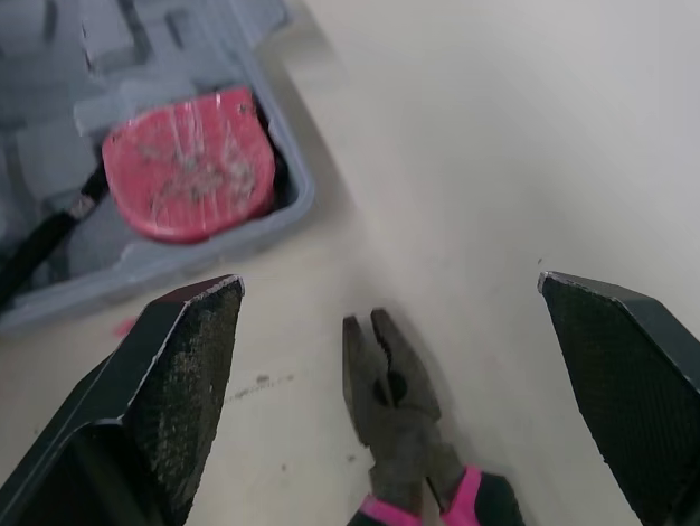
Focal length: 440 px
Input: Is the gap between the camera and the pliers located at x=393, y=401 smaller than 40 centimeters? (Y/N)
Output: Y
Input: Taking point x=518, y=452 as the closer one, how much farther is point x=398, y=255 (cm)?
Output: approx. 3.0 centimeters
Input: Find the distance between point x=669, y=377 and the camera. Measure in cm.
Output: approx. 6.1 centimeters
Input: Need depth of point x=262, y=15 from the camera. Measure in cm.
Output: approx. 19.8 centimeters
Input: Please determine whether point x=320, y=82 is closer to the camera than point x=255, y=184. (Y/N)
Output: N
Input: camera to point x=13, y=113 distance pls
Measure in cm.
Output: approx. 17.7 centimeters
